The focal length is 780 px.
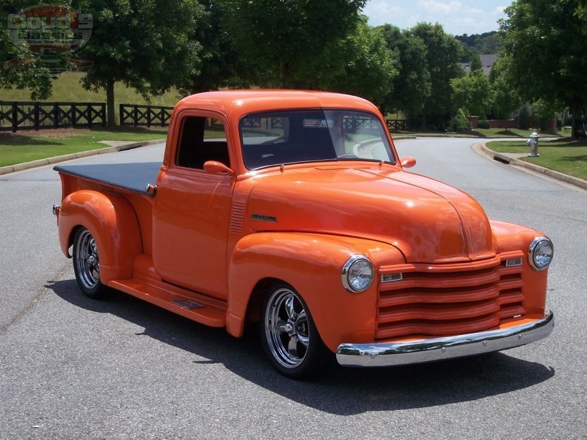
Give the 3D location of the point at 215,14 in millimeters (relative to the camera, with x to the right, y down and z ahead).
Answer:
(-5509, -14561, 55373)

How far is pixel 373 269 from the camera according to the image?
4.59 metres

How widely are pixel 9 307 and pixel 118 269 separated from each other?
1024 millimetres

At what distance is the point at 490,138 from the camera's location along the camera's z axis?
67132 mm

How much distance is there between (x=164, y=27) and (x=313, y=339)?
3941 cm

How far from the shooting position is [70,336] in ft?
19.8

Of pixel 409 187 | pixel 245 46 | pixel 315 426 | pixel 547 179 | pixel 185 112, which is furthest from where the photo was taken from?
pixel 245 46

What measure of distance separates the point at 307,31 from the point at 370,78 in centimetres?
2474

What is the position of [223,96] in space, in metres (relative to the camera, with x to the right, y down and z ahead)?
(-0.55, -0.97, 6.16)

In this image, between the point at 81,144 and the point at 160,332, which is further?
the point at 81,144

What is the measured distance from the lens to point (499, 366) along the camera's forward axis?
5.37m

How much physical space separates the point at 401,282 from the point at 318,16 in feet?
109

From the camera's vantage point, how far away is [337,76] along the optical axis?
5700 centimetres

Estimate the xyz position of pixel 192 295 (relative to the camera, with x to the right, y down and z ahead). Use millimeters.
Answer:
(-792, 594, 6152)

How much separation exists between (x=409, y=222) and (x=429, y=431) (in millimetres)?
1301

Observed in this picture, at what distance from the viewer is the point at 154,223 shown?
6511 millimetres

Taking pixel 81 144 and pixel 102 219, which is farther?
pixel 81 144

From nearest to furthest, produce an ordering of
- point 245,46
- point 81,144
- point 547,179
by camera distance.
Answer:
point 547,179, point 81,144, point 245,46

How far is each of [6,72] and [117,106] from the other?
2887 centimetres

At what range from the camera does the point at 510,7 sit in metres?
41.9

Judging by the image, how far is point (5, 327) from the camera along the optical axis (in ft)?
20.5

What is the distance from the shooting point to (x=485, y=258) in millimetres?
4946
